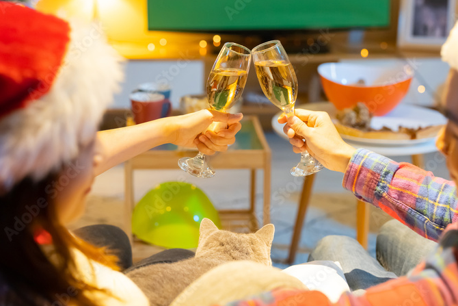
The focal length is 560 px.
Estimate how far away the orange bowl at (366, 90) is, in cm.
210.2
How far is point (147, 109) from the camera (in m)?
2.14
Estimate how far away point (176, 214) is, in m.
1.99
